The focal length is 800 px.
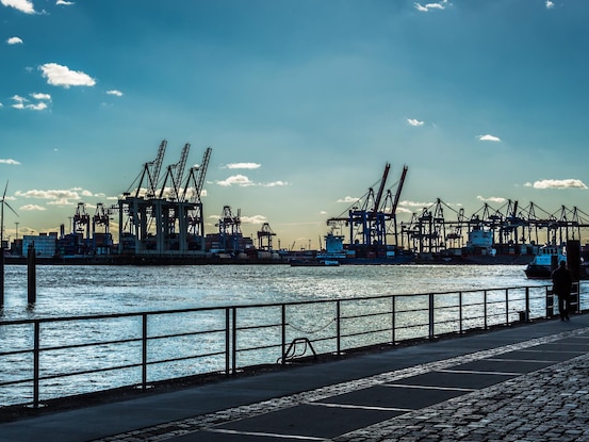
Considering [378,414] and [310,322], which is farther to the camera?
[310,322]

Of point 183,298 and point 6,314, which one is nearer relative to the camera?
point 6,314

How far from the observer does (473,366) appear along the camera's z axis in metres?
13.9

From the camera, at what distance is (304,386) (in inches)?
464

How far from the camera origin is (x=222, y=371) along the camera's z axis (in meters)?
13.7

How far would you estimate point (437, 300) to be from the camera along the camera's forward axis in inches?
2825

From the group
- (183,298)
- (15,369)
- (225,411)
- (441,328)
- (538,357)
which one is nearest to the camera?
(225,411)

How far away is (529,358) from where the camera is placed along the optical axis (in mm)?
15063

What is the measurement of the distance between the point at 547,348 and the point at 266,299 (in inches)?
2239

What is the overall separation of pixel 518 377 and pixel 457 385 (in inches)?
51.7

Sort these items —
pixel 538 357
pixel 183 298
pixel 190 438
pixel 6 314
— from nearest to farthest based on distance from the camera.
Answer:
pixel 190 438 → pixel 538 357 → pixel 6 314 → pixel 183 298

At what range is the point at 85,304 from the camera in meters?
69.0

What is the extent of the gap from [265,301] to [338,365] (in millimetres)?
54260

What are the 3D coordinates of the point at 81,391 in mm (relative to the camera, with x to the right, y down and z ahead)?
(-6122, 4899, 23054)

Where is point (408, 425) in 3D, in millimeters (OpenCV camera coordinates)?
(1256, 2255, 8810)

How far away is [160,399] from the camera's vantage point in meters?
10.7

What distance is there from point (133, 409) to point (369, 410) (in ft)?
9.54

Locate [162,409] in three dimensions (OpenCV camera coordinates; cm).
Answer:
(-163, 233, 991)

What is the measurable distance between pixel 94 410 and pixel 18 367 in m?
20.7

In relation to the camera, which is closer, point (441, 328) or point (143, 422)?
point (143, 422)

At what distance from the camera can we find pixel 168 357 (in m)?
30.9

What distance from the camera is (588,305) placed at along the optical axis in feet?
182

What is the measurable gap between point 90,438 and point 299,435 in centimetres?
215
